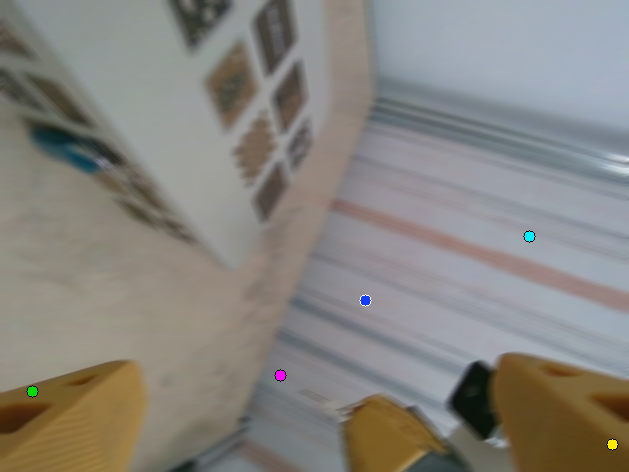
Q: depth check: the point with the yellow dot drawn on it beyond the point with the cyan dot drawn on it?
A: no
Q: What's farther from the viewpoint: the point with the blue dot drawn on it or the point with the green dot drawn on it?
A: the point with the blue dot drawn on it
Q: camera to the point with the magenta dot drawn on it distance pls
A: 30 inches
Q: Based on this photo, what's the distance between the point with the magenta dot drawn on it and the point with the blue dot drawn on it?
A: 9 inches
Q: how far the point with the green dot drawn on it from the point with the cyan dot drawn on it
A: 33 inches
